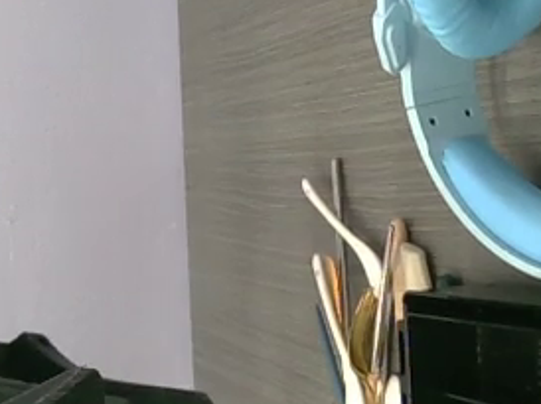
does the spot at pixel (287, 200) sit closer to the lens than the spot at pixel (407, 261) does no
Depth estimate for the spot at pixel (314, 225), please. (Unit: centimeters) Answer in a sentence. The spot at pixel (314, 225) lies at roughly 57.3 cm from the camera.
Check whether the distance from the camera to the spot at pixel (534, 2) exceeds 10 cm. yes
Estimate depth: the spot at pixel (137, 99). (Unit: centimeters) Answer in a sentence. The distance from the camera to the spot at pixel (137, 99) is 80.8 cm.
How far is the spot at pixel (324, 44) from me, looking through this camera (centimeters)? Answer in a sentence. In camera coordinates, the spot at pixel (324, 44) has a depth of 55.0 cm.
is the camera less than 190 cm away from the spot at pixel (125, 184) yes
What is the direct line distance between the spot at pixel (125, 184) and the spot at pixel (287, 200) (centimeters)? Answer in a sentence. The spot at pixel (125, 184) and the spot at pixel (287, 200) sit about 25.2 cm from each other.
